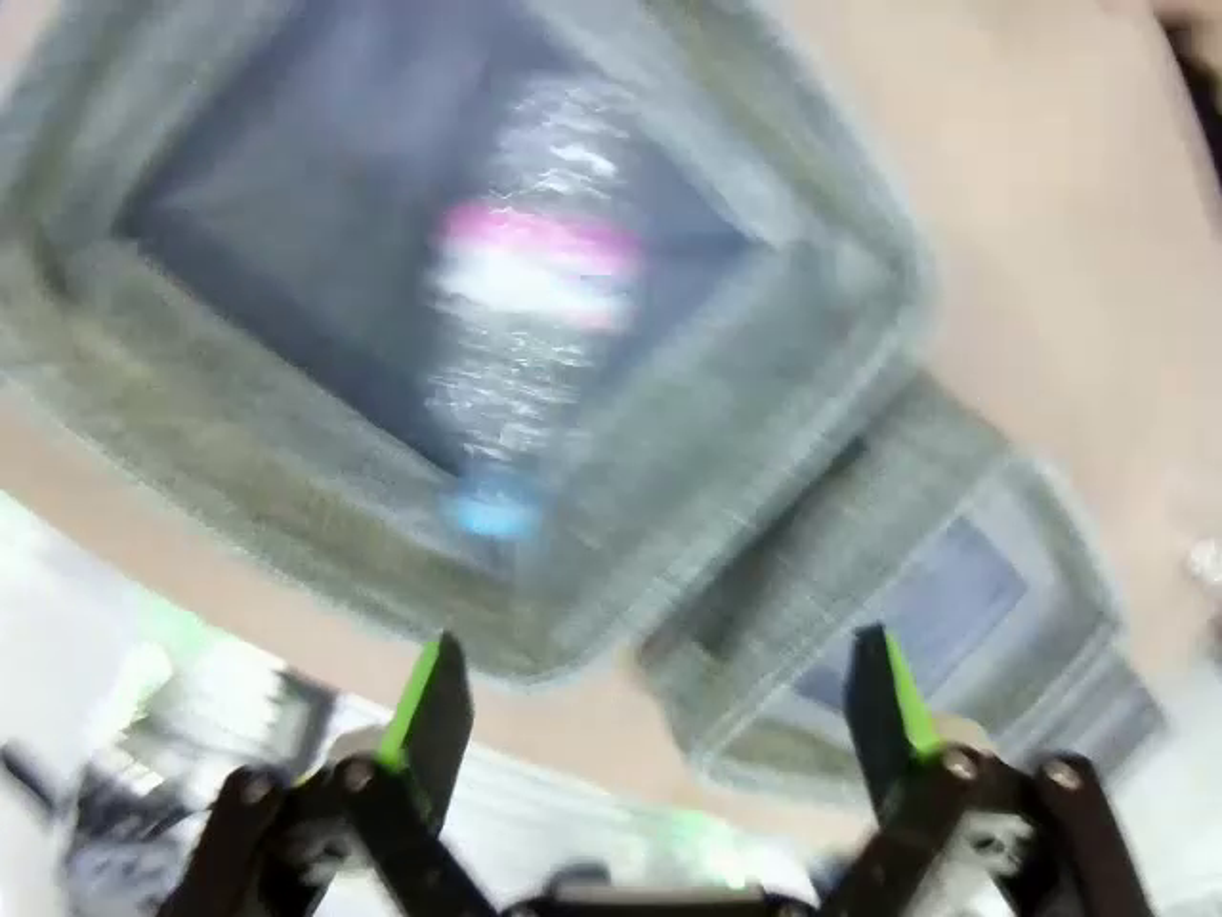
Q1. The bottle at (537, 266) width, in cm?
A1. To fit around the bottle at (537, 266), the fingers should spread 7.6 cm.

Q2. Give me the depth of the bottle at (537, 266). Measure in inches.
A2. From where the picture was taken, the bottle at (537, 266) is about 8.5 in away.

